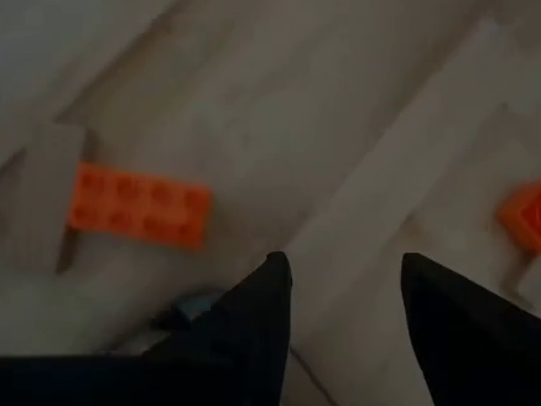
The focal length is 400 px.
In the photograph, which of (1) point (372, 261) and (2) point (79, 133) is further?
(1) point (372, 261)

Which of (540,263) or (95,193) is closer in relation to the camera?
(95,193)

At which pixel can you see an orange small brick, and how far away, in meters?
[537, 212], 0.228 meters

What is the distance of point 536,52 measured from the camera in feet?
0.828

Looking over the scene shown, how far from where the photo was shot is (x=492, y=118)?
0.816 feet

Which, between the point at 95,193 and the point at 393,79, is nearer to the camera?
the point at 95,193

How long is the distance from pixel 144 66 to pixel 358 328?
0.195 meters

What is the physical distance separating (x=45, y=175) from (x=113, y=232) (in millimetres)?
44

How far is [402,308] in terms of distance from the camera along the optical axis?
0.242 meters

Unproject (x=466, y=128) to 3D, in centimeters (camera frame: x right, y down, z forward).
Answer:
(12.7, -4.9, 24.7)

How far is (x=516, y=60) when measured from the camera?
251 millimetres

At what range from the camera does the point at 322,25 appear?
23.7 cm

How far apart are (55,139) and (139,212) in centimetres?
5.5

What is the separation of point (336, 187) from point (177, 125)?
97 millimetres

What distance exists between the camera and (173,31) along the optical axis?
0.749 ft

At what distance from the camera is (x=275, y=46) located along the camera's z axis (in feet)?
0.769

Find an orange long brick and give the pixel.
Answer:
[139,206]

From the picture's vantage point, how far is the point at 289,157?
9.25 inches

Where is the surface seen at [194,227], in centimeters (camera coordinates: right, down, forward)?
(-3.8, 1.2, 20.9)
